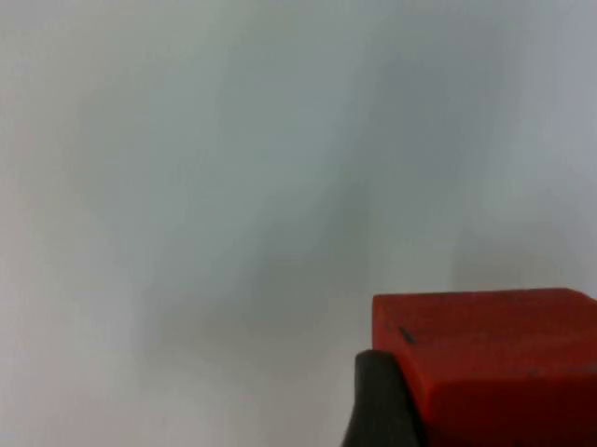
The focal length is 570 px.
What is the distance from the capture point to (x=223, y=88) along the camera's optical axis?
0.186 m

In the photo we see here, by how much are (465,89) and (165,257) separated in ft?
0.382

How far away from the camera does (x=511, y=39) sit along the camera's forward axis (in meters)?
0.198

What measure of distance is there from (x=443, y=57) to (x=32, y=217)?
0.474ft

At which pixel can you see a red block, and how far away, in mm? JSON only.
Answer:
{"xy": [485, 358], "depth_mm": 94}

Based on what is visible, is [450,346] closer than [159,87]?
Yes

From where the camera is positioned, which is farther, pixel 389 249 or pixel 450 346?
pixel 389 249

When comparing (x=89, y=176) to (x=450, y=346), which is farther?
(x=89, y=176)

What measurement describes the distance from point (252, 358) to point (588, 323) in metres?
0.109

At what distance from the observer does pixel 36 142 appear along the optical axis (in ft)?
0.586

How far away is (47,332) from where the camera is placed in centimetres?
18.0

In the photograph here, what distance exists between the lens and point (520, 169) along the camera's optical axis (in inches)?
7.87

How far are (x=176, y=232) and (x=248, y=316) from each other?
0.036 meters

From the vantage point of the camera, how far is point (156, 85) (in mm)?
183

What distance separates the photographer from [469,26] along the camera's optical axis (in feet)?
0.644

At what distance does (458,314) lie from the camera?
11.6 centimetres

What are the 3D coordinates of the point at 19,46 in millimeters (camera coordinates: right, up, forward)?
(-86, 60, 177)

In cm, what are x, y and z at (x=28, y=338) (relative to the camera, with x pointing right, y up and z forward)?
(-8.4, -3.1, 17.9)
